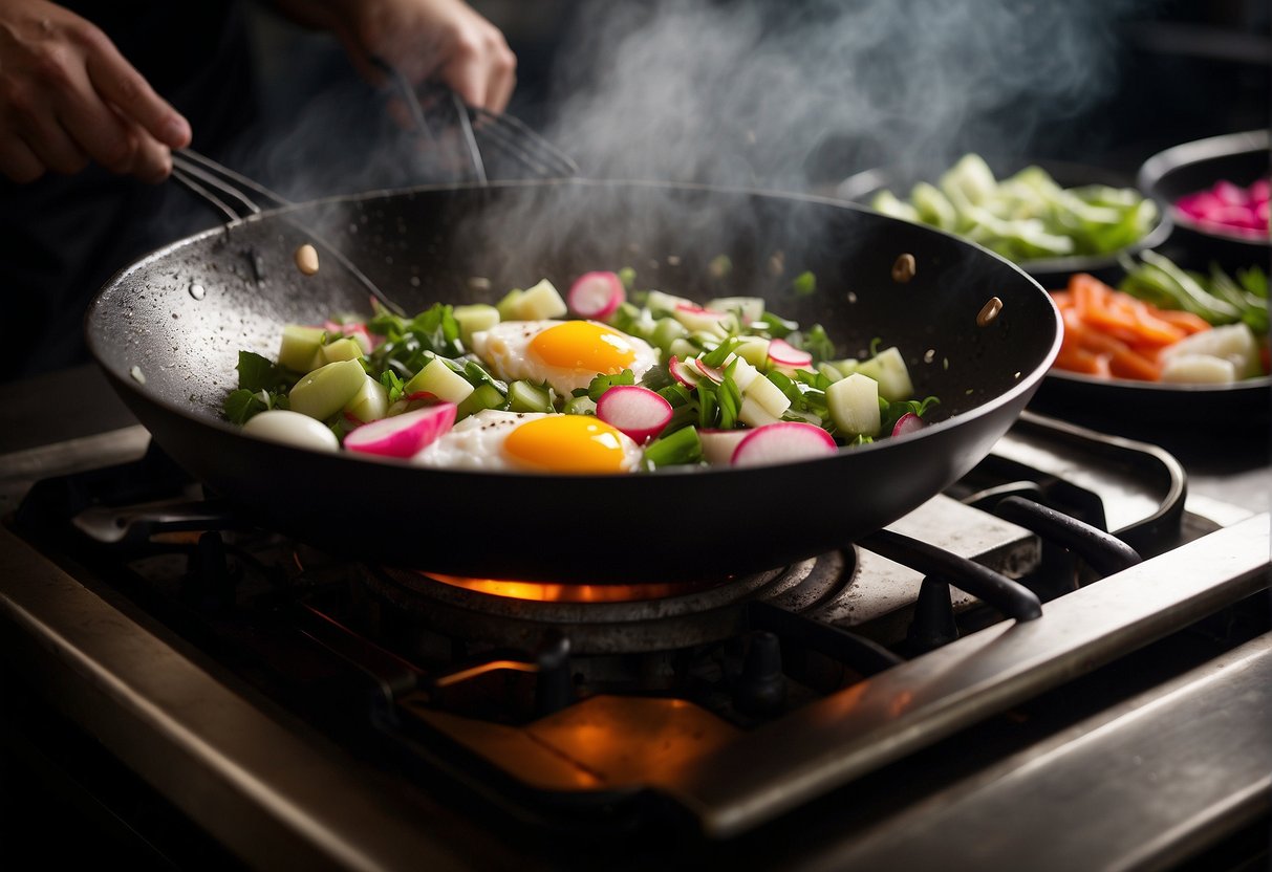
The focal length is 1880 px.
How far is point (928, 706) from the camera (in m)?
0.542
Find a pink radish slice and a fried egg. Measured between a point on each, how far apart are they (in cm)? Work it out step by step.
Pink radish slice: at (402, 431), depth ~ 60.8 cm
Fried egg: at (532, 445), depth ~ 59.4 cm
Difference in the image plane ~ 4.3 cm
Depth difference = 60.8 - 59.4 = 1.4 cm
Distance = sqrt(difference in the image plane**2 + depth difference**2) = sqrt(4.3**2 + 1.4**2) = 4.5 cm
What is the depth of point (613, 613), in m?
0.590
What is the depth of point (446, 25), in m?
0.835
